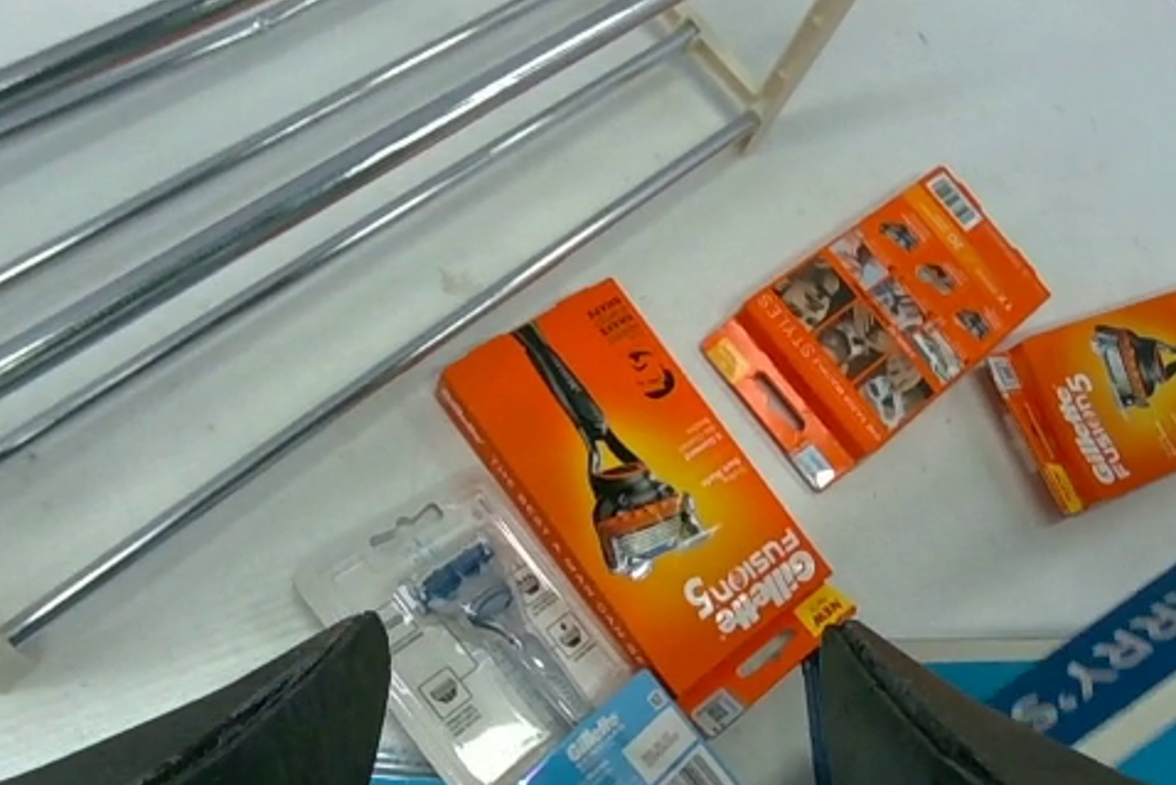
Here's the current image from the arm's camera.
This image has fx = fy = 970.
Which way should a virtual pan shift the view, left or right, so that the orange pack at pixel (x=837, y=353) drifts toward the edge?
left
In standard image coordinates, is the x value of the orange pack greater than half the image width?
yes
